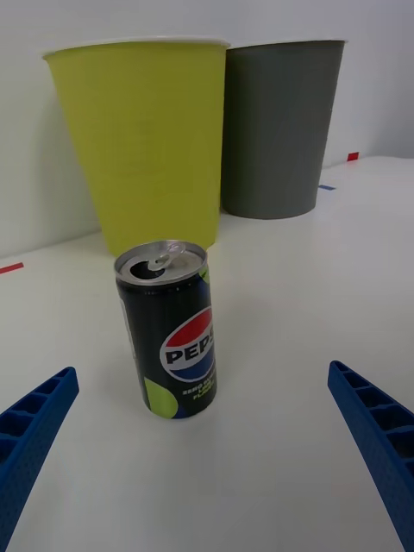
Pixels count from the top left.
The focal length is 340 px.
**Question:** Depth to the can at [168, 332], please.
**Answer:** 7.2 in

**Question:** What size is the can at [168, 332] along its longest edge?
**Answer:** 4.4 in

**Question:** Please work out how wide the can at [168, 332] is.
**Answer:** 2.0 in

